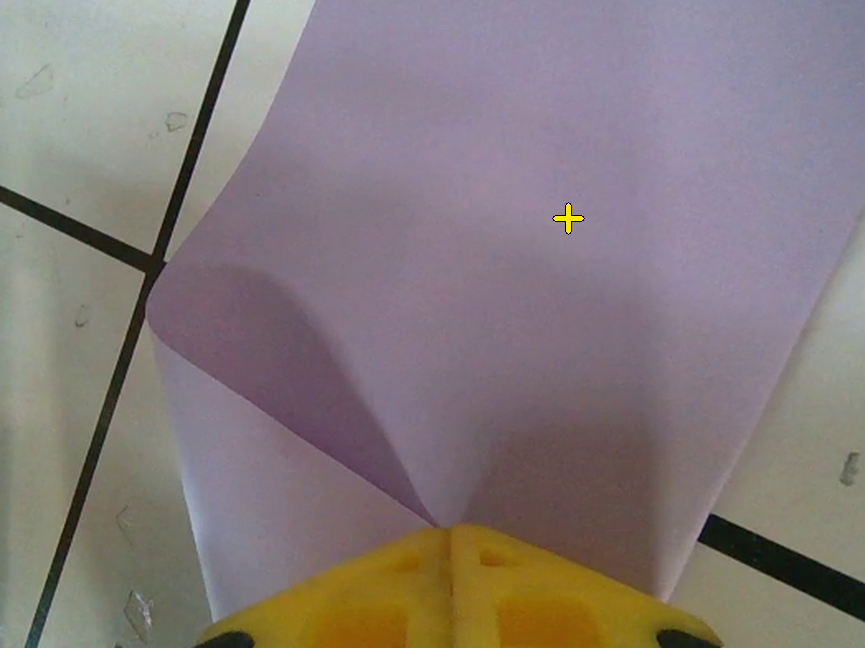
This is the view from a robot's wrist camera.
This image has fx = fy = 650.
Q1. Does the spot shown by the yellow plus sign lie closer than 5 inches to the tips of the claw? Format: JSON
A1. {"value": true}

